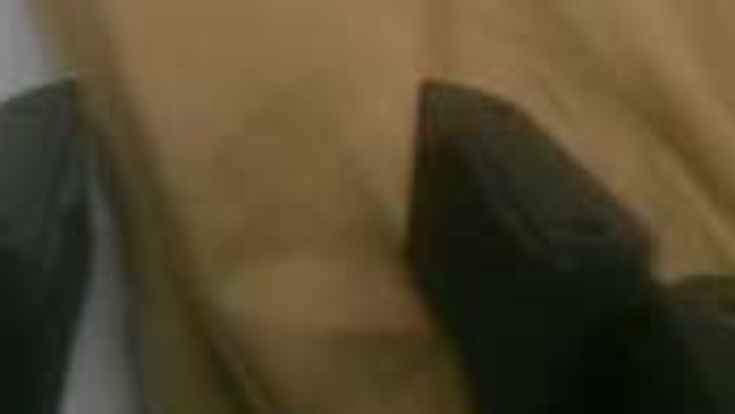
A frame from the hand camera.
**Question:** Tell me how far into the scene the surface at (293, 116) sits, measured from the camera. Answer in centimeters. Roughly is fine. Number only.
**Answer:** 10

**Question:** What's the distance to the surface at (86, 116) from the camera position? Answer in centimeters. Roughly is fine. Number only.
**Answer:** 9

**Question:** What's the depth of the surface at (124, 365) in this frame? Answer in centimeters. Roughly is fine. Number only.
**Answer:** 9

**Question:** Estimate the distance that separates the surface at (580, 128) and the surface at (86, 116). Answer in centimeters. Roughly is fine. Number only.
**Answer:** 6

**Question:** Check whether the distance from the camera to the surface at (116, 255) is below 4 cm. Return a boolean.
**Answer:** False

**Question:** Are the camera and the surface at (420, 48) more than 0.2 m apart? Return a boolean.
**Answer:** False

